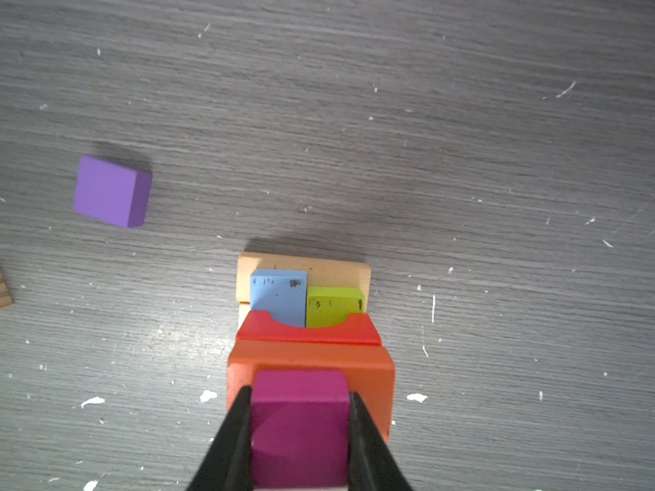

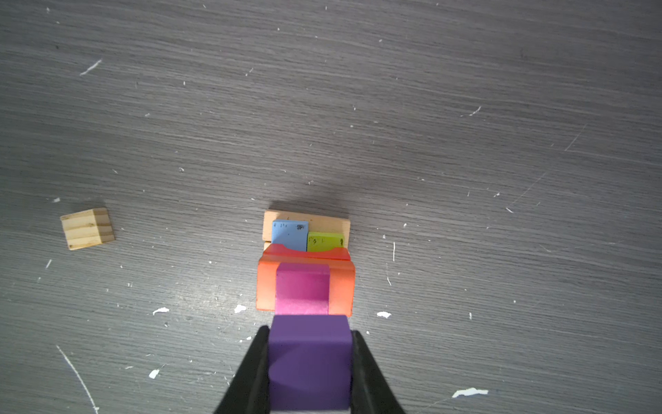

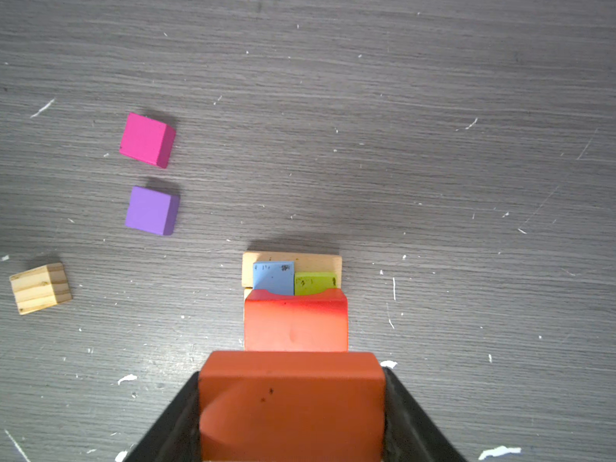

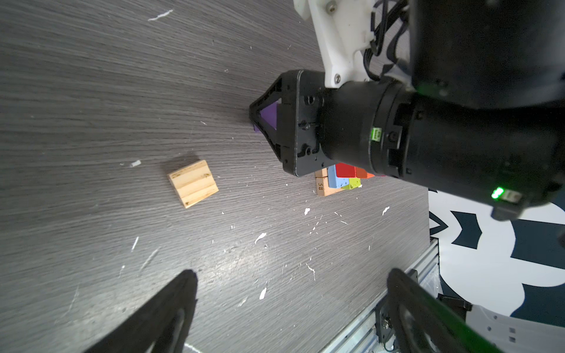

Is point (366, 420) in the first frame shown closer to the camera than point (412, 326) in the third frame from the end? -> Yes.
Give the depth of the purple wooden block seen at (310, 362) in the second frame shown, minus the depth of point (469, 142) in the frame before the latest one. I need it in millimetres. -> -132 millimeters.
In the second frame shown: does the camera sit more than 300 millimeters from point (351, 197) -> No.
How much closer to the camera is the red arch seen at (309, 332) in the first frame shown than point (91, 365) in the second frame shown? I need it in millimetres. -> 105 millimeters.
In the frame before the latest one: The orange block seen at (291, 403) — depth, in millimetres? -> 80 millimeters.
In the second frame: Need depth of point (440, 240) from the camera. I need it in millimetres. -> 214 millimeters.
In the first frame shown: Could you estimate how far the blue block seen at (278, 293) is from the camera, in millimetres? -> 137 millimeters.
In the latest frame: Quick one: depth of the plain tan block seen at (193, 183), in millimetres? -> 166 millimeters.
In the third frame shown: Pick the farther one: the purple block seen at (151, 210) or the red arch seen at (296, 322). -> The purple block.
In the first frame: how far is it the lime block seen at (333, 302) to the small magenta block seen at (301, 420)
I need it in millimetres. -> 63 millimeters.
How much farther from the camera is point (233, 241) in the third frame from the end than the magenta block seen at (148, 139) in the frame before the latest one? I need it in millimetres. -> 28 millimeters.
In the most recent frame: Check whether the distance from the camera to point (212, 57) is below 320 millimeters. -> Yes.
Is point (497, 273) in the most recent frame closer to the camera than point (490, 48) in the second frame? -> No.
